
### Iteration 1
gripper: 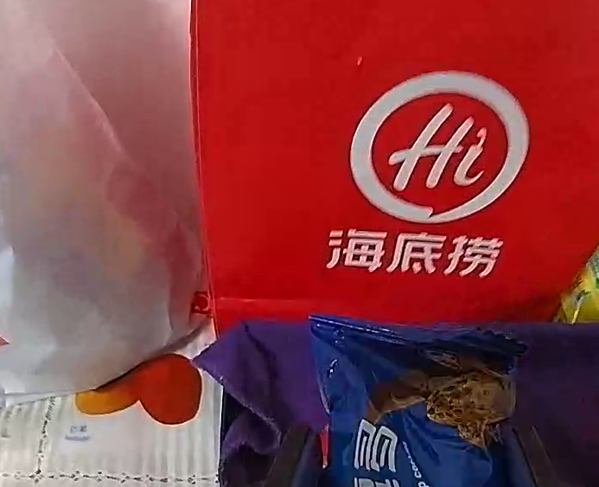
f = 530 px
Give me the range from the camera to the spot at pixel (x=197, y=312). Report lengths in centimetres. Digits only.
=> 34.6

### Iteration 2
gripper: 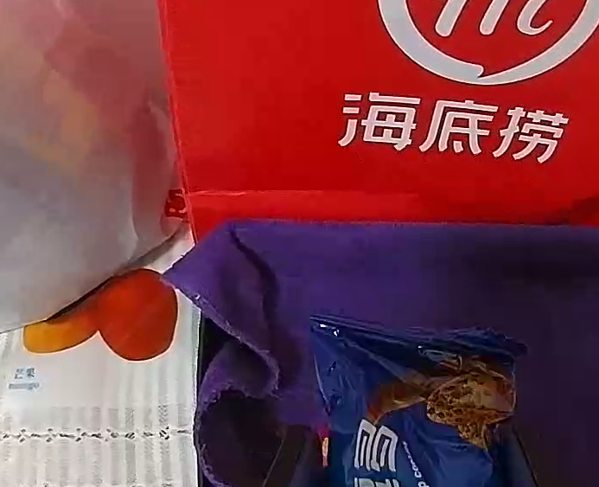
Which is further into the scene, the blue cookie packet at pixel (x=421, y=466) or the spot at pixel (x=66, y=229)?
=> spot at pixel (x=66, y=229)
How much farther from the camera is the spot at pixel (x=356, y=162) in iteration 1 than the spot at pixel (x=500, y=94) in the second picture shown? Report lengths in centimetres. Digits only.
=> 5.2
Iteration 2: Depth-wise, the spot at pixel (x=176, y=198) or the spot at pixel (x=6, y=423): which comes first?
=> spot at pixel (x=6, y=423)
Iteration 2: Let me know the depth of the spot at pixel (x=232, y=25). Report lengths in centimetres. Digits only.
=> 16.8
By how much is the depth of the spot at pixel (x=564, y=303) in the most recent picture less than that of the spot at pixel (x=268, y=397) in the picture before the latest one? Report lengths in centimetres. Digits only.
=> 4.3
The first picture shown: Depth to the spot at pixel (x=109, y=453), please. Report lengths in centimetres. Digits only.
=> 27.6
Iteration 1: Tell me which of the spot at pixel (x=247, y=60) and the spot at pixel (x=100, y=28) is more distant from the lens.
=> spot at pixel (x=100, y=28)
